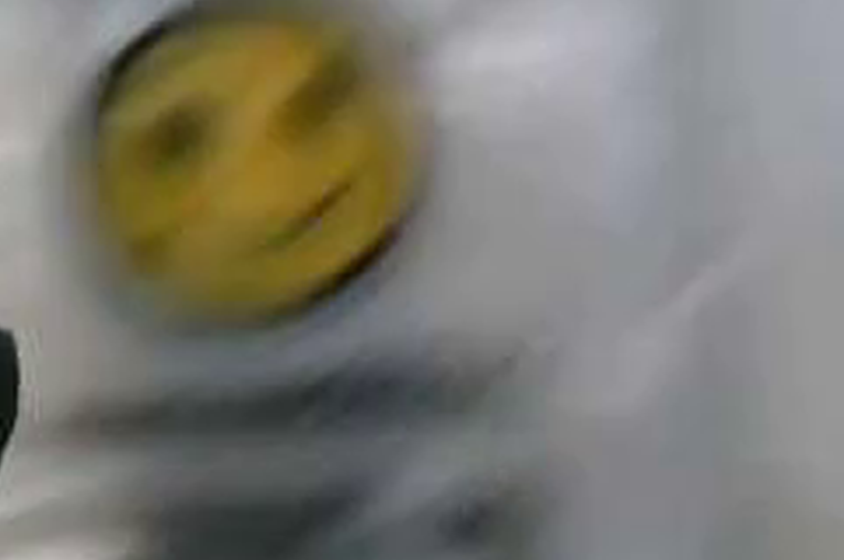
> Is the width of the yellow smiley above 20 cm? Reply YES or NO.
NO
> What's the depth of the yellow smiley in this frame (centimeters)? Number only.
38.5
